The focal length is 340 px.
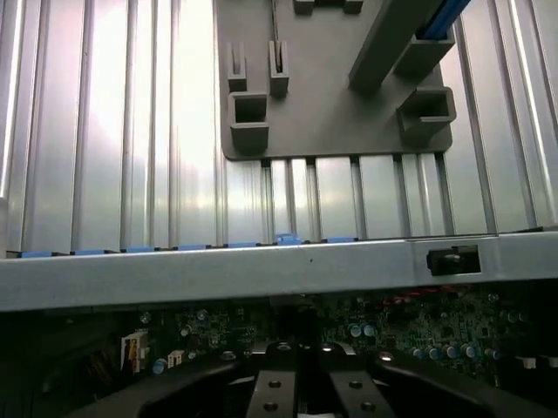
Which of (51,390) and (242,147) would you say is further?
(242,147)

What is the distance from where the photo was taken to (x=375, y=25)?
0.249 metres

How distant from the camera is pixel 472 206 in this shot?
0.310 metres

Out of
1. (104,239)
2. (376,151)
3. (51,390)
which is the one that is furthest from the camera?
(376,151)

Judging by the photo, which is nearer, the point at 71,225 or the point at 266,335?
the point at 266,335

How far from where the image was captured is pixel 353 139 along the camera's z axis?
1.023ft

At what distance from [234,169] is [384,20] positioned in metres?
0.161

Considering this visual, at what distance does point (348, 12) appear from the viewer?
13.19 inches

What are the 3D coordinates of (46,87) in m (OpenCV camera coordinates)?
(-0.207, -0.112, 0.303)

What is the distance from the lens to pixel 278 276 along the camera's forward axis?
0.391 feet

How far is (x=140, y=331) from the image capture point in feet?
0.834

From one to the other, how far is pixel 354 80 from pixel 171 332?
0.261 meters

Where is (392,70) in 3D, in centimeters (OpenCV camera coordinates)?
(11.0, -13.6, 32.6)

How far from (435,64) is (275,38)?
151 mm

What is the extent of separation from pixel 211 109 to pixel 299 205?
4.67 inches

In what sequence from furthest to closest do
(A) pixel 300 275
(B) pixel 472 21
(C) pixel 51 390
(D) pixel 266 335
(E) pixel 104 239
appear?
(B) pixel 472 21 → (E) pixel 104 239 → (D) pixel 266 335 → (C) pixel 51 390 → (A) pixel 300 275

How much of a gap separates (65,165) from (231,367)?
0.889 ft

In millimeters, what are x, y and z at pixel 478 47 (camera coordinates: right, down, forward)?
(203, -168, 344)

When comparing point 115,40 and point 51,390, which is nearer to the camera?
point 51,390

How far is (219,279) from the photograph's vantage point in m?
0.118

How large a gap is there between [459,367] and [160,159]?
0.971 feet

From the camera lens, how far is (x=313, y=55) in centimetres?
32.6

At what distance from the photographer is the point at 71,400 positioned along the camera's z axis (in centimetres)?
18.6
